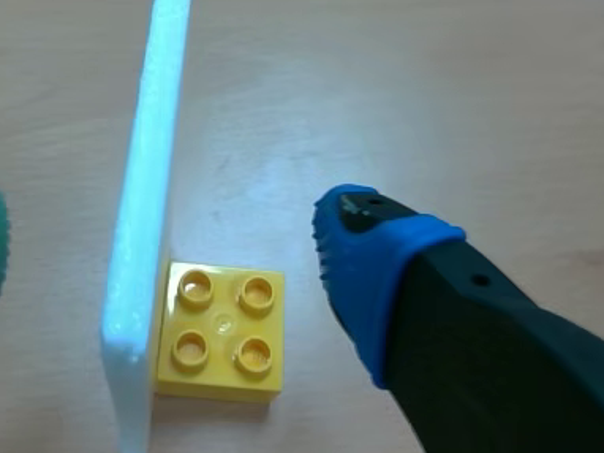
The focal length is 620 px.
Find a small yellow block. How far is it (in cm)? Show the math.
Position in the image: (220, 330)
Edge pixels: (217, 397), (228, 268)
Size in the image = √((228 - 217)² + (397 - 268)²) = 129 px
True size ≈ 3.5 cm
Depth = focal length × true size / size in the image = 620 × 3.5 / 129 = 16.8 cm
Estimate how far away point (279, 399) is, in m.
0.182
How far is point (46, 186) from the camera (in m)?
0.209
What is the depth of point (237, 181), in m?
0.214
